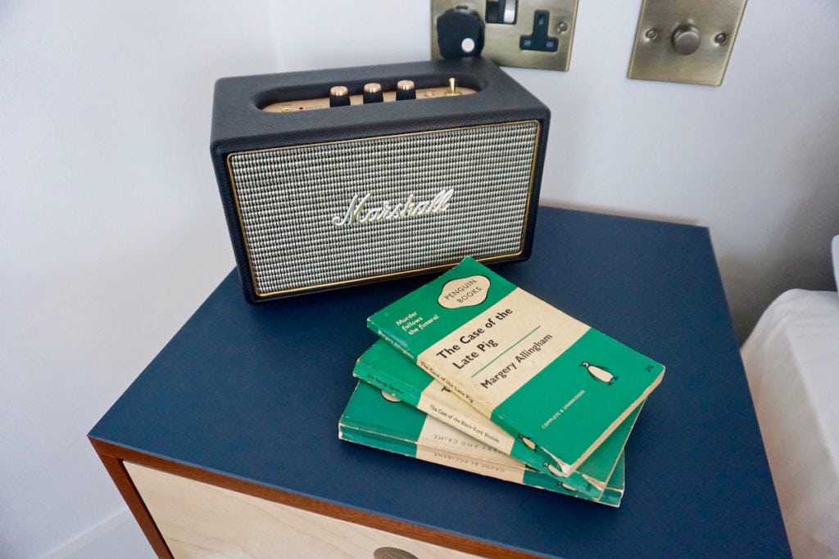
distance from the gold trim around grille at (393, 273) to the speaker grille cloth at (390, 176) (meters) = 0.091
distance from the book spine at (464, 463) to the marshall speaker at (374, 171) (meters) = 0.221
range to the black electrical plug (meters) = 0.662
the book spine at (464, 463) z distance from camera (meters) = 0.460
